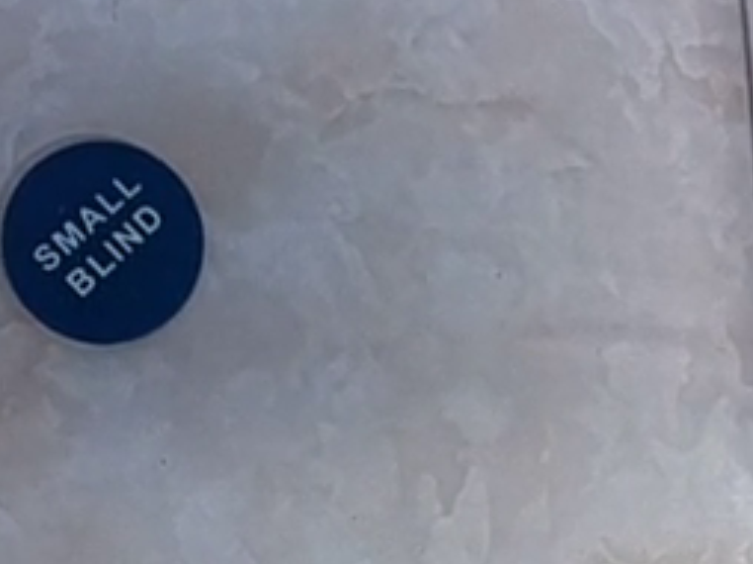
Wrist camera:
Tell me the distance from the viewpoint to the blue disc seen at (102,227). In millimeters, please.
Roughly 243 millimeters.
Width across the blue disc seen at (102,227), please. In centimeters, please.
Roughly 5 centimeters.
